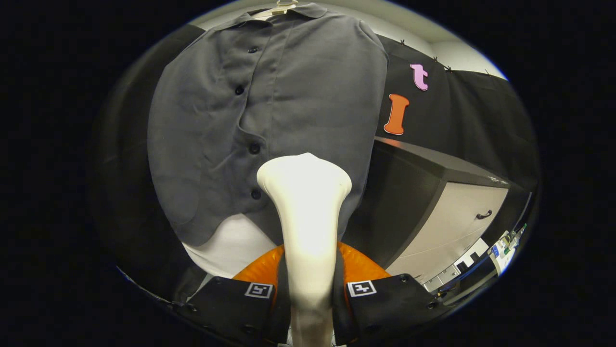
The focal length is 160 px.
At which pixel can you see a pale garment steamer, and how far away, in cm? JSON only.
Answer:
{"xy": [305, 212], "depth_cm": 11.8}

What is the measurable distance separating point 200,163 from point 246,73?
186mm

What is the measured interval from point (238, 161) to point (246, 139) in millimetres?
42

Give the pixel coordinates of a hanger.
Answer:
(284, 6)

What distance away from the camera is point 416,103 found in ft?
2.783

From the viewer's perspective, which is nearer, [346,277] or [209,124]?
[346,277]

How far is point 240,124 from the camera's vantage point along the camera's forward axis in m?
0.202

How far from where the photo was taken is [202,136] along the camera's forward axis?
0.203 meters

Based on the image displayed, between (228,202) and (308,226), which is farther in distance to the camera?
(228,202)

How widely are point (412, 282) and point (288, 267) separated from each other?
0.086 meters

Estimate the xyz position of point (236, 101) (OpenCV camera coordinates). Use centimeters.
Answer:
(-11.6, -13.6, 19.1)

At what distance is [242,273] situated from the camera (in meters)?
0.080

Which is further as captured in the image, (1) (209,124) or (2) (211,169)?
(2) (211,169)

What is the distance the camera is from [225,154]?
21.5 centimetres

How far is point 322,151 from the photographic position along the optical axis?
0.734 feet

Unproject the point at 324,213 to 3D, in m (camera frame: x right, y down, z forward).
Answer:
(0.009, 0.030, 0.121)

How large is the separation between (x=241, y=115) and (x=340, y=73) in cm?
17.1

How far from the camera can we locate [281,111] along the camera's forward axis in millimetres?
206

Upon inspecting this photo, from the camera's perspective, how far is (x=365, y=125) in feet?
0.703
